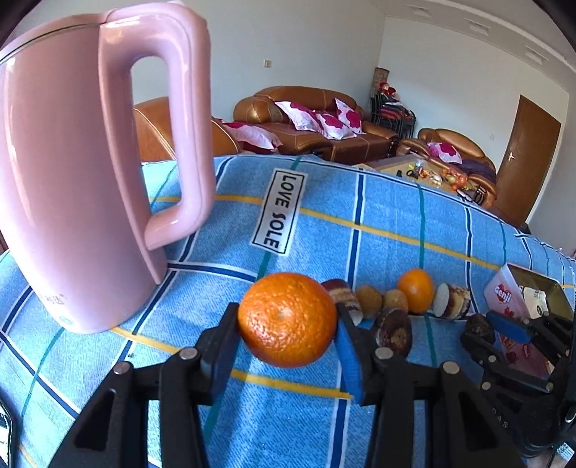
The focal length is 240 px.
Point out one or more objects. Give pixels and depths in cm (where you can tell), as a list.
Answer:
- pink kettle [63,179]
- table [388,225]: 23.2 cm
- orange [287,319]: 9.1 cm

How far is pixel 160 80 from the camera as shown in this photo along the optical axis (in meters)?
1.422

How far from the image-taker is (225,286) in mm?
180

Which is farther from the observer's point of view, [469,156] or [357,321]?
[469,156]

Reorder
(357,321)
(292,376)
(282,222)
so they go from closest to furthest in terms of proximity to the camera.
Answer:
(292,376)
(357,321)
(282,222)

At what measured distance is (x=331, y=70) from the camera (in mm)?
2665

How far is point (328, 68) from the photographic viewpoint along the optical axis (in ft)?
8.544

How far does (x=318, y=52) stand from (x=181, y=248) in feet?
10.627

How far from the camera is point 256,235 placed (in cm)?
21.7

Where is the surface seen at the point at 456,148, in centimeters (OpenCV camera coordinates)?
(253.7, -133.9, 270.8)

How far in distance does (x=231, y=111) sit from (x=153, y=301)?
2.383m

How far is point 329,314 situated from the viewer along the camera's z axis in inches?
3.78

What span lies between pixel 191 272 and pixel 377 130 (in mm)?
3365

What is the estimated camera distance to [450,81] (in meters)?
2.547

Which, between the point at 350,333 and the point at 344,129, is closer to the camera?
the point at 350,333

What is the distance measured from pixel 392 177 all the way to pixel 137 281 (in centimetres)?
29.2

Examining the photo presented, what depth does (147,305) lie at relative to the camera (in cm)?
16.0

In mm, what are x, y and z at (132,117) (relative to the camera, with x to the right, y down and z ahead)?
(-103, -81, 118)
